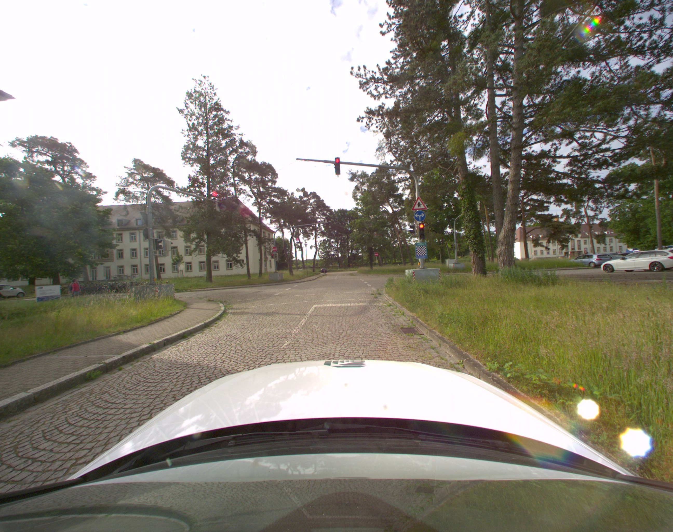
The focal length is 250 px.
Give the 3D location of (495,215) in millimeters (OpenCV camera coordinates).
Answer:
(8247, -2594, 13443)

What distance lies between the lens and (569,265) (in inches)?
1098

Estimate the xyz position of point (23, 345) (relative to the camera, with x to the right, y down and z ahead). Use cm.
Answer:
(-640, 161, 507)

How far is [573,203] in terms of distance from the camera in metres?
13.7

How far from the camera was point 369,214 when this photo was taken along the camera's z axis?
146 ft

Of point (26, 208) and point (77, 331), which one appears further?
point (26, 208)

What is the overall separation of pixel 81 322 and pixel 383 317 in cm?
797

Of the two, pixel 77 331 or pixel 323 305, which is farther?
pixel 323 305

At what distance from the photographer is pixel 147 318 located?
805cm

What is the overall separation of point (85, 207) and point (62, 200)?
73.5 inches

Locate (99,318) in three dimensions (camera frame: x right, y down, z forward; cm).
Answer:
(-679, 150, 708)

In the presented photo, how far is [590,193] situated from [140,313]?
72.7 feet

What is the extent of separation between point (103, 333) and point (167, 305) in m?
4.95

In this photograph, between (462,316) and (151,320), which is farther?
(151,320)

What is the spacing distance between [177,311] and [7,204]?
32.4m

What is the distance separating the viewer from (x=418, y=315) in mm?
6930

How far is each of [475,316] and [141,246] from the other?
219 feet

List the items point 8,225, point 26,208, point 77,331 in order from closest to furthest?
point 77,331 < point 8,225 < point 26,208

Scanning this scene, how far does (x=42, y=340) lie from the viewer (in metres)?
5.44

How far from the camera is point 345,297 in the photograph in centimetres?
1238

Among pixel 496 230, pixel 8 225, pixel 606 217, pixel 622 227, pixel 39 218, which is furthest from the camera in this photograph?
pixel 622 227

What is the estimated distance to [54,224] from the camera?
902 inches

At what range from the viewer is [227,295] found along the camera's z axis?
700 inches
